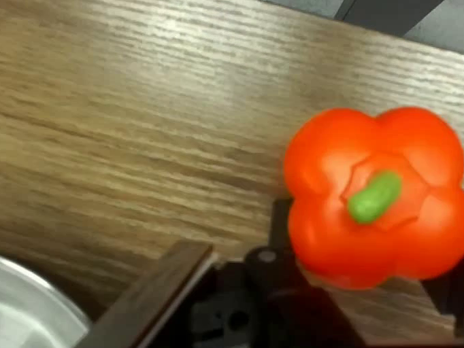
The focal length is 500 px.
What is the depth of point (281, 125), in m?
0.174
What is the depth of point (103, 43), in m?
0.172
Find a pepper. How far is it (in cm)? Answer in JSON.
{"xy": [377, 251], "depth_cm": 11.6}
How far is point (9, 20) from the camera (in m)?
0.171
